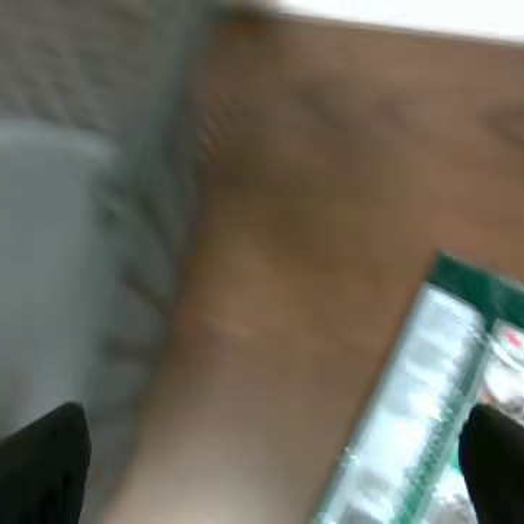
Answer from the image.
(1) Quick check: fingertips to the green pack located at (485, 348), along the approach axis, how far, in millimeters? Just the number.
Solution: 273
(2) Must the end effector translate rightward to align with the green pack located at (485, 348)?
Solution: Yes.
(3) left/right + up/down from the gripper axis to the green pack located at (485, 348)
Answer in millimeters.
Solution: 193 to the right; 181 down
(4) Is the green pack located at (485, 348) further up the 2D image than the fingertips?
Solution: Yes.
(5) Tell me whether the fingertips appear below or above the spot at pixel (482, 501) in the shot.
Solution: Above.
